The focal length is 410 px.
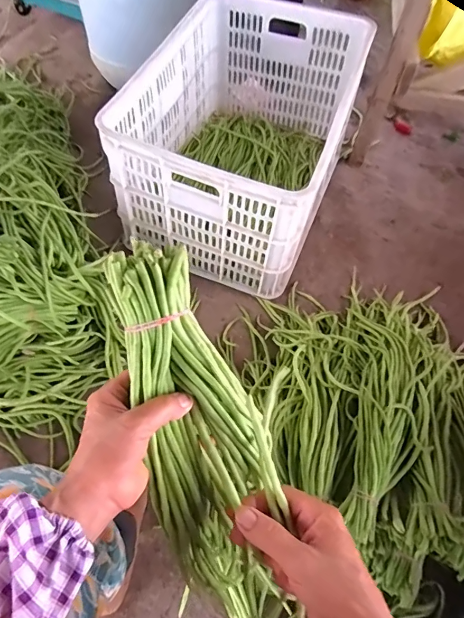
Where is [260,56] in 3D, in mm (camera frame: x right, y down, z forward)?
(74, -657, 1128)

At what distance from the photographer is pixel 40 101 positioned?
118.1 centimetres

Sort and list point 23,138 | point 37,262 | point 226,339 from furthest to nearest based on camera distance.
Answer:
point 23,138 > point 226,339 > point 37,262

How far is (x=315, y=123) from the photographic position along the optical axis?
3.904ft

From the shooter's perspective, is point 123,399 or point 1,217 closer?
point 123,399

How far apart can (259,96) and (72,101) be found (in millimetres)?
613

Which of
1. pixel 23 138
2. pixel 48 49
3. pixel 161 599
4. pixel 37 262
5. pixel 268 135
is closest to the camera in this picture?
pixel 161 599

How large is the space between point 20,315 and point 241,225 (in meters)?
0.445

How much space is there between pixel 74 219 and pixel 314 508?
0.779m

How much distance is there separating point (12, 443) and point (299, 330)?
1.993ft

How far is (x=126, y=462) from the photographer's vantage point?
293 mm

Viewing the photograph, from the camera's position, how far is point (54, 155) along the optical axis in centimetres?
109.1

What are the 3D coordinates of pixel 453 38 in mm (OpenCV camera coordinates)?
(507, -616, 1003)

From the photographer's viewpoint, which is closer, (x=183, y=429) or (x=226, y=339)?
(x=183, y=429)

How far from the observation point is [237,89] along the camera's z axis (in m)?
1.199

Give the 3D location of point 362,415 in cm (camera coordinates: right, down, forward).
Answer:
(20.8, 17.1, 64.9)

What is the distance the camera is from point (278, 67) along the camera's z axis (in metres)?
1.136

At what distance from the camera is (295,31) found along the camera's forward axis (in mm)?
1081

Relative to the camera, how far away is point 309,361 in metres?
0.780

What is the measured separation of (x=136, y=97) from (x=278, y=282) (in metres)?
0.480

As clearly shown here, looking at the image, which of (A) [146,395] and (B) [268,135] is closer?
(A) [146,395]

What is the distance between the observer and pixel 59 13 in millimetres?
1541

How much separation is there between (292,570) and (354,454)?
1.247 ft
